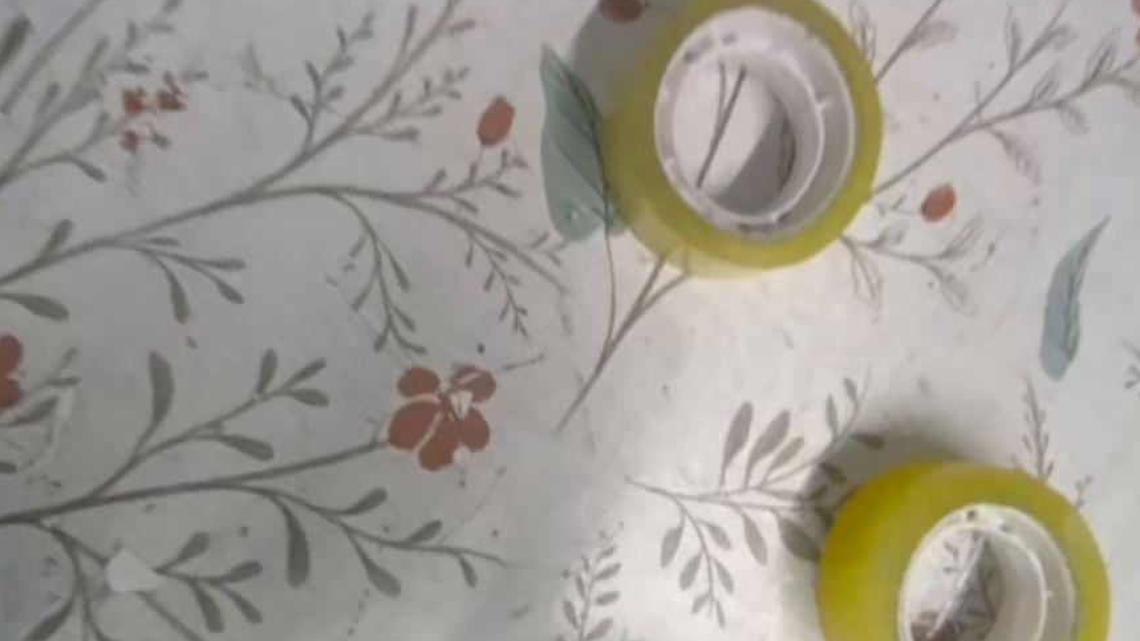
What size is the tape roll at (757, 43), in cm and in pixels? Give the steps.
Real size ≈ 4.8 cm
Opposite edges: (660, 256), (835, 18)
Size in the image = sqrt((835 - 660)^2 + (256 - 18)^2) = 295 px
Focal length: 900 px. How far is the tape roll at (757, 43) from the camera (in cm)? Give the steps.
Depth = focal length * real size / size in the image = 900 * 4.8 / 295 = 14.6 cm
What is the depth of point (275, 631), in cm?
15.3
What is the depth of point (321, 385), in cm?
15.4
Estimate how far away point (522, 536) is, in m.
0.161
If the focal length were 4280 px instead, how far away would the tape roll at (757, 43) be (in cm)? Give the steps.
Depth = focal length * real size / size in the image = 4280 * 4.8 / 295 = 69.6 cm
